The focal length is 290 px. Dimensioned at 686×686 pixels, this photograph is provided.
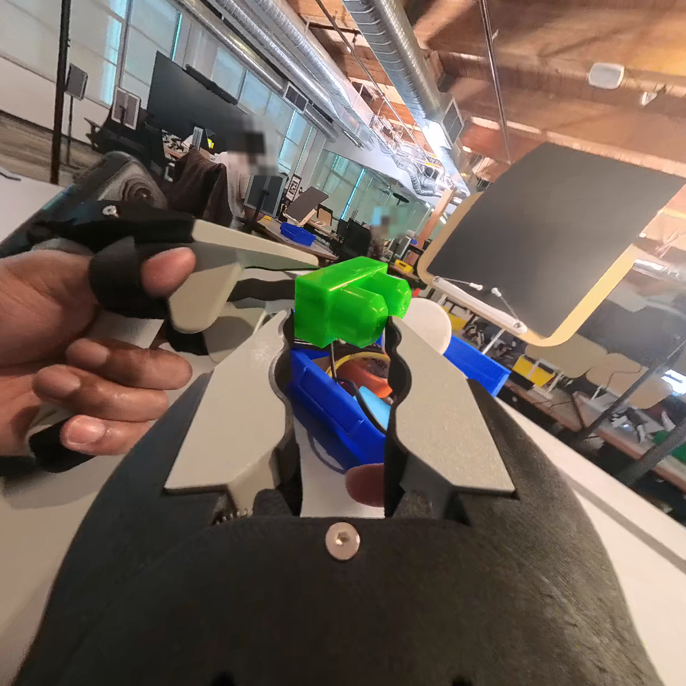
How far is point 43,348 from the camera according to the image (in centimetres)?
13.8

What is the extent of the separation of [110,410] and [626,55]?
4069 mm

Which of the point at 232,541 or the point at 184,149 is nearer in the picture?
the point at 232,541

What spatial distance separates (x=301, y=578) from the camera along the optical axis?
0.05 meters

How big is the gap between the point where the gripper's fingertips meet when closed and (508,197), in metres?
0.66

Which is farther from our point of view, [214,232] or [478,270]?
[478,270]

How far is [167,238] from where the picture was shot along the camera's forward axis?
5.69 inches

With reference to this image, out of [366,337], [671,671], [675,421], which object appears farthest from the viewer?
[675,421]

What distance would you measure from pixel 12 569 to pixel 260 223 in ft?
8.88

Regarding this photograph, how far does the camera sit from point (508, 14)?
109.54 inches

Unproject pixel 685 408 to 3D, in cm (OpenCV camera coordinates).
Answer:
(221.7, 42.2, 186.1)

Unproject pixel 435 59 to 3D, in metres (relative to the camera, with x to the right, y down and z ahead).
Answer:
(1.258, -3.872, 3.935)

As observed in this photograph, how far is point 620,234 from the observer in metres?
0.52

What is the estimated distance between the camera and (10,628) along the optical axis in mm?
112

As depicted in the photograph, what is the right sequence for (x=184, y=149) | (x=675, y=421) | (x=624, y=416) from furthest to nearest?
(x=184, y=149) > (x=675, y=421) > (x=624, y=416)

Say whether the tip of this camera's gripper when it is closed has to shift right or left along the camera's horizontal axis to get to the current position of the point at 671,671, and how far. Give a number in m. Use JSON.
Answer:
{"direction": "right", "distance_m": 0.264}

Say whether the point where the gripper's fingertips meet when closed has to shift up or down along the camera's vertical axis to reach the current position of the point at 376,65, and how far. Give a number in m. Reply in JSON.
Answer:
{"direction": "up", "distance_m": 4.469}

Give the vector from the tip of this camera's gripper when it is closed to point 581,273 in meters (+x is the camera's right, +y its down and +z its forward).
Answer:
(0.435, -0.111, 0.371)

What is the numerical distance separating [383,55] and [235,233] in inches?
159.58

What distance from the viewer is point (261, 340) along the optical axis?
4.23 inches

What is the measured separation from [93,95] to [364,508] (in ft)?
21.96

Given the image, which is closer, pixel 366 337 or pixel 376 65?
pixel 366 337

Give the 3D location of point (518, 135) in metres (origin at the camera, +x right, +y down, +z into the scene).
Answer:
(2.718, -3.205, 4.455)

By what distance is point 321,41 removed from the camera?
481.1 cm

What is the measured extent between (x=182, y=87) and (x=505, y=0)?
4115mm

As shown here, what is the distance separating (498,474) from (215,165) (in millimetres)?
2530

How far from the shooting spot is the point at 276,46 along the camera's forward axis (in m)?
4.50
